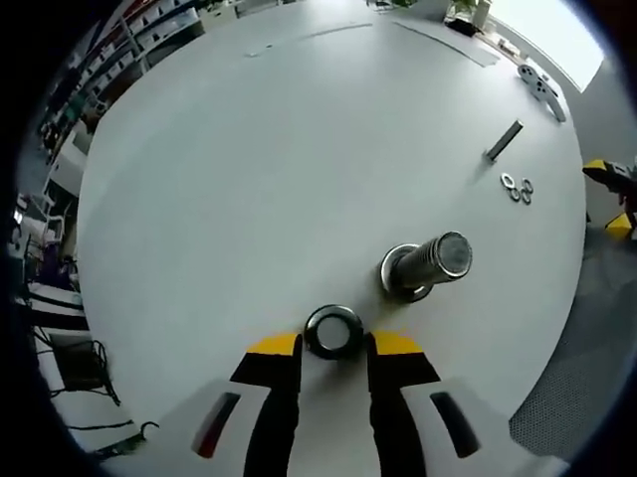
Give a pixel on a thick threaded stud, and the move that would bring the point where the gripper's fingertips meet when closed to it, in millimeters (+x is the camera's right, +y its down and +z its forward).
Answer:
[430,264], offset (41, -41, -49)

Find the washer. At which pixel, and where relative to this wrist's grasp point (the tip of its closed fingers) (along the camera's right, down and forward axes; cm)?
[332, 332], offset (0.4, 0.6, -0.1)

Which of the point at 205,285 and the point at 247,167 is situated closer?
the point at 205,285

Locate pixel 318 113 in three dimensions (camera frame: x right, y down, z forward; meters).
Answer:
(-0.011, -0.122, 0.175)

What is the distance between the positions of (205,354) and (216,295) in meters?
0.048

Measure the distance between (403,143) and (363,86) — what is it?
9.5 cm

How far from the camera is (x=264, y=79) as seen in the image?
0.200 m

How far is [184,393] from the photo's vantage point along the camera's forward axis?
0.109 m

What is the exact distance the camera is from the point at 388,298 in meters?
0.130

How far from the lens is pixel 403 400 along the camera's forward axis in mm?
50

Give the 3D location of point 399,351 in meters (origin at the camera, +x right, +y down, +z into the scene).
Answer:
(0.030, 0.047, 0.079)

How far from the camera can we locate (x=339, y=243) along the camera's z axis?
0.462 feet

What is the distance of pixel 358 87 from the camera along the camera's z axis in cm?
18.7

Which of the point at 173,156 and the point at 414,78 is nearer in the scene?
the point at 173,156

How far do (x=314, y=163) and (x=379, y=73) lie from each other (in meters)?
0.174

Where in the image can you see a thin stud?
[504, 140]

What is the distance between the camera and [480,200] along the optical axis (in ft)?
0.485

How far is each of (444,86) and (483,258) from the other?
0.232 m

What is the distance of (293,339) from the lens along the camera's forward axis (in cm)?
9.5

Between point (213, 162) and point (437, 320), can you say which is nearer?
point (437, 320)
